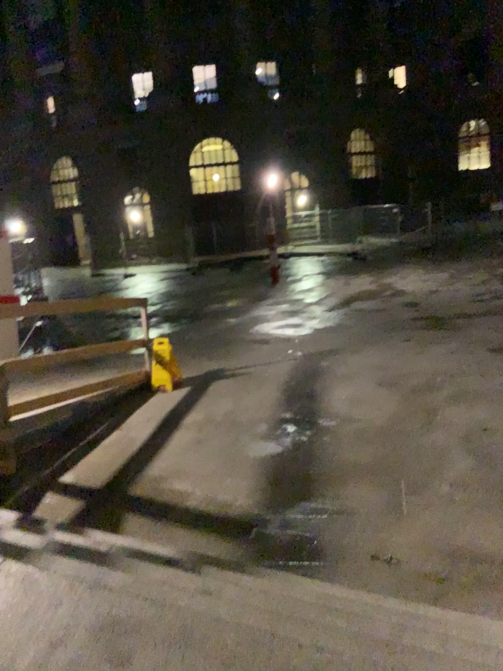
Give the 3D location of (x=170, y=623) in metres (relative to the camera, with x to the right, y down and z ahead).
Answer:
(-0.27, 0.99, 1.88)

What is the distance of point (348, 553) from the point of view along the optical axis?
11.4 ft

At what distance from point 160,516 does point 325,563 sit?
1.32m

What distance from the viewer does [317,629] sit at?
1.92m

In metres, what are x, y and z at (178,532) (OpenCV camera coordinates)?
(-0.48, 1.37, 3.76)

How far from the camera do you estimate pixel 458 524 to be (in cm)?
365

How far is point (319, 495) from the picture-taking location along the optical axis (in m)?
4.19

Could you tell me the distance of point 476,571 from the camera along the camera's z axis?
3.20 metres

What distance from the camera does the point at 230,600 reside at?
7.33ft

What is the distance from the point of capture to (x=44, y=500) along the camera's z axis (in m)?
4.42

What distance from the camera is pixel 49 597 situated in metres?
2.06

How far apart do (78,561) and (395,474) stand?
2.63 m

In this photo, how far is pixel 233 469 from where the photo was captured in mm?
4703

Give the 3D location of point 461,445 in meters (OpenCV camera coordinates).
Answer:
(1.79, 1.00, 4.78)
